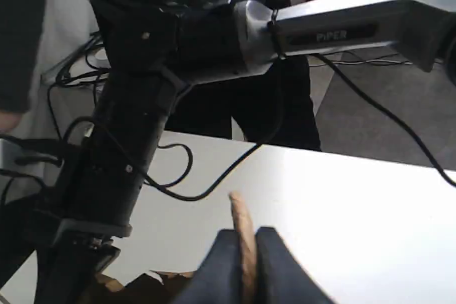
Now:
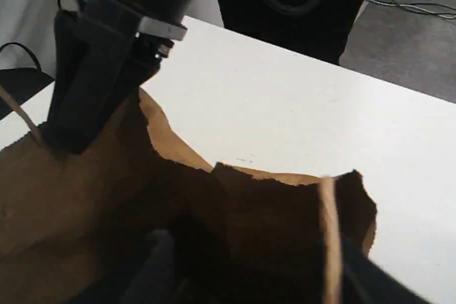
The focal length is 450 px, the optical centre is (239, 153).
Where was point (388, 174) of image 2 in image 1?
[369, 242]
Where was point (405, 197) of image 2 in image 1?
[388, 261]
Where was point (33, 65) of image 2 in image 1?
[42, 188]
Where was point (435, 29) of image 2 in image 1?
[404, 76]
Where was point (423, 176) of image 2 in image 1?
[400, 238]
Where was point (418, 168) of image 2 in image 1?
[394, 231]
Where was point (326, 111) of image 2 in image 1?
[306, 194]
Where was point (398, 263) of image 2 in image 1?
out of view
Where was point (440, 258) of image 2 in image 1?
out of view
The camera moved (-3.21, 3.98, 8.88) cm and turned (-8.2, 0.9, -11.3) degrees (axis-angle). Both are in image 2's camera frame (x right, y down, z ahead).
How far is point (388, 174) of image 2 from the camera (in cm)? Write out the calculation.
Same point in image 1: (369, 242)
Lens distortion: small
Corrected for the turn = (369, 242) rotated by (8.2, -0.9, 11.3) degrees = (346, 199)
Parallax in x = 346 - 388 = -42 px
Pixels from centre = 346 - 239 = 107 px
Depth = (focal length * move right - pixels from centre * move ahead) / parallax = (450 * (-3.21) - 107 * 8.88) / (-42) = (-1444.5 - 950.16) / (-42) = -2394.66 / (-42) = 57.0 cm
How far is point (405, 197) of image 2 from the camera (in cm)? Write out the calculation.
Same point in image 1: (388, 261)
Lens distortion: small
Corrected for the turn = (388, 261) rotated by (8.2, -0.9, 11.3) degrees = (359, 220)
Parallax in x = 359 - 405 = -46 px
Pixels from centre = 359 - 239 = 120 px
Depth = (focal length * move right - pixels from centre * move ahead) / parallax = (450 * (-3.21) - 120 * 8.88) / (-46) = (-1444.5 - 1065.6) / (-46) = -2510.1 / (-46) = 54.6 cm
